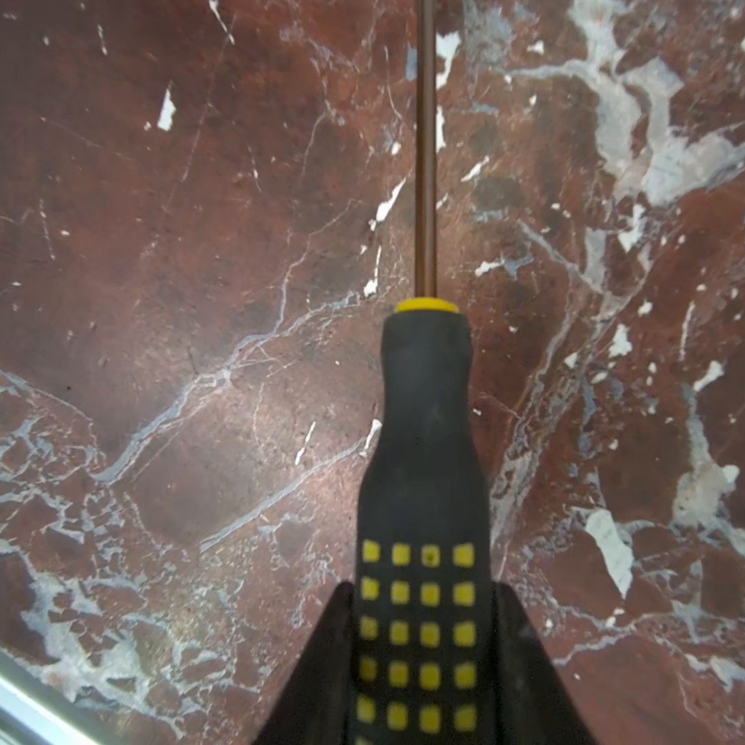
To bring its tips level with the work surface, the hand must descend 0.05 meters.
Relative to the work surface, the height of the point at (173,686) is 0.00 meters.
